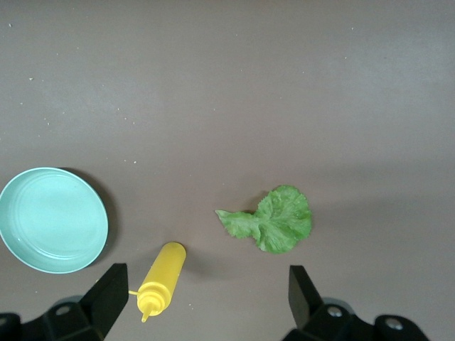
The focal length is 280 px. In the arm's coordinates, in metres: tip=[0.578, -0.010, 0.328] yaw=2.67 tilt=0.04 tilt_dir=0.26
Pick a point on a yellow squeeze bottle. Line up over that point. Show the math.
Yellow squeeze bottle: at (155, 291)
Where the gripper would land: (226, 178)
Error right in the picture ≈ -0.095 m
Error up in the picture ≈ -0.131 m
Picture right, in the arm's axes = (cos(yaw), sin(yaw)) = (cos(2.67), sin(2.67)) = (-0.891, 0.454)
Picture up, in the arm's axes = (-sin(yaw), cos(yaw)) = (-0.454, -0.891)
Move = error right × picture right + error up × picture up = -0.095 × (-0.891, 0.454) + (-0.131) × (-0.454, -0.891) = (0.144, 0.074) m
New position = tip + move = (0.578, -0.010) + (0.144, 0.074) = (0.722, 0.064) m
Distance to move = √(0.144² + 0.074²) = 0.162 m
Lined up already (within 0.02 m)? 0.162 ≥ 0.02, so no
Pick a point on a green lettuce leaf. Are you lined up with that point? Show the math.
Green lettuce leaf: at (280, 223)
Where the gripper would land: (226, 178)
Error right in the picture ≈ 0.095 m
Error up in the picture ≈ -0.081 m
Picture right, in the arm's axes = (cos(yaw), sin(yaw)) = (cos(2.67), sin(2.67)) = (-0.891, 0.454)
Picture up, in the arm's axes = (-sin(yaw), cos(yaw)) = (-0.454, -0.891)
Move = error right × picture right + error up × picture up = 0.095 × (-0.891, 0.454) + (-0.081) × (-0.454, -0.891) = (-0.048, 0.115) m
New position = tip + move = (0.578, -0.010) + (-0.048, 0.115) = (0.530, 0.105) m
Distance to move = √((-0.048)² + 0.115²) = 0.125 m
Lined up (within 0.02 m)? 0.125 ≥ 0.02, so no
